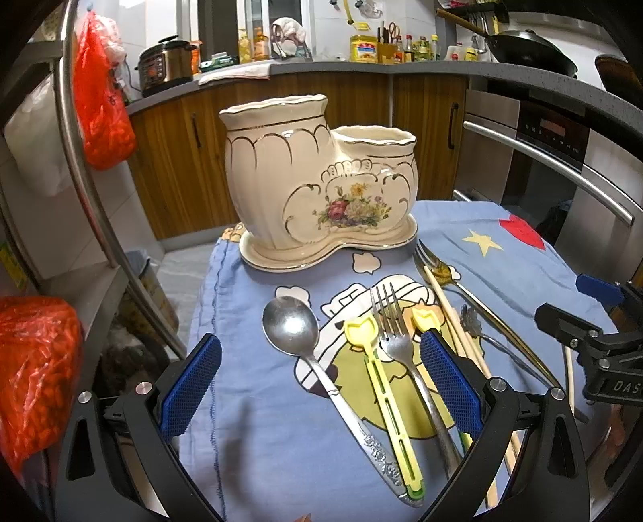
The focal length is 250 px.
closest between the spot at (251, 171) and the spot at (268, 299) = spot at (251, 171)
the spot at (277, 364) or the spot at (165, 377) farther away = spot at (277, 364)
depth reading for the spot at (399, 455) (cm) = 11
